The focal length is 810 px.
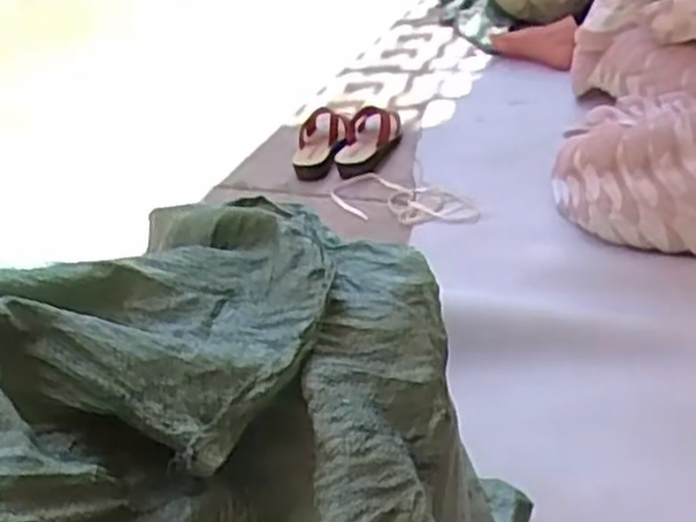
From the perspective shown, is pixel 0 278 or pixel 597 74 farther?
pixel 597 74

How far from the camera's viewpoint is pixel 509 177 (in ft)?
4.539

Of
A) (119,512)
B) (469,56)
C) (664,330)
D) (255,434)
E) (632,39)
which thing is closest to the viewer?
(119,512)

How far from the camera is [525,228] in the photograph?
126.5 cm

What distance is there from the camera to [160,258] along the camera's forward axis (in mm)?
607

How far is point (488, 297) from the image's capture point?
1.136m

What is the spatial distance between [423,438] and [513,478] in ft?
1.033

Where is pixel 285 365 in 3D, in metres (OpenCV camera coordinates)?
(-0.041, 0.069, 0.537)

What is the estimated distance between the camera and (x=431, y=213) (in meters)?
1.382

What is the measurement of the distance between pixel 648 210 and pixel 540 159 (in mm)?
295

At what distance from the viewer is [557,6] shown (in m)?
2.051

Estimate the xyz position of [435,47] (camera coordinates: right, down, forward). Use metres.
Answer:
(0.244, -0.595, 2.265)

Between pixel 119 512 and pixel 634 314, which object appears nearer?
pixel 119 512

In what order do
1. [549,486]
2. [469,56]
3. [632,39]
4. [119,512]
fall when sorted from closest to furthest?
1. [119,512]
2. [549,486]
3. [632,39]
4. [469,56]

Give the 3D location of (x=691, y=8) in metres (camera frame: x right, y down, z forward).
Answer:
(0.590, -0.433, 1.387)

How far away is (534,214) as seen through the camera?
1.299 m

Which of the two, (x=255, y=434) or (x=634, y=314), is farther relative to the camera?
(x=634, y=314)

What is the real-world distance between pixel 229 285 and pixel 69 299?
116 millimetres

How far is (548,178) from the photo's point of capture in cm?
138.4

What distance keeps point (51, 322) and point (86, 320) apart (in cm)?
2.1

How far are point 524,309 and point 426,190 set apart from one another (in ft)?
1.387

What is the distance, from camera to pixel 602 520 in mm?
825

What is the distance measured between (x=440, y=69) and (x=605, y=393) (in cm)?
132.8
